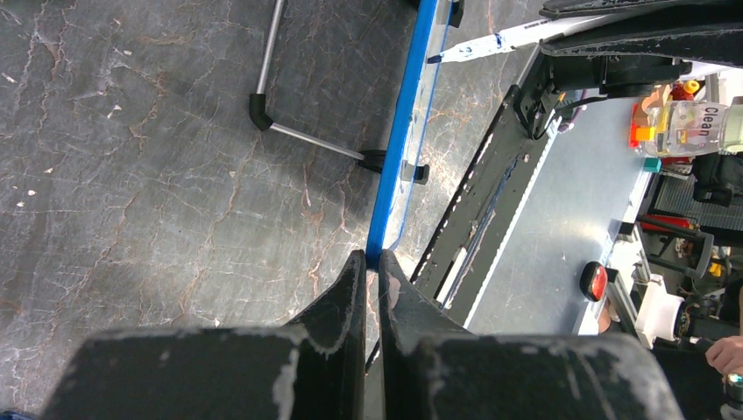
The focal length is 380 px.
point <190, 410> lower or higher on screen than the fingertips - Lower.
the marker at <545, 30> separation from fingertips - 12.7 centimeters.
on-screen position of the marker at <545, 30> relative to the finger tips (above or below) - Above.
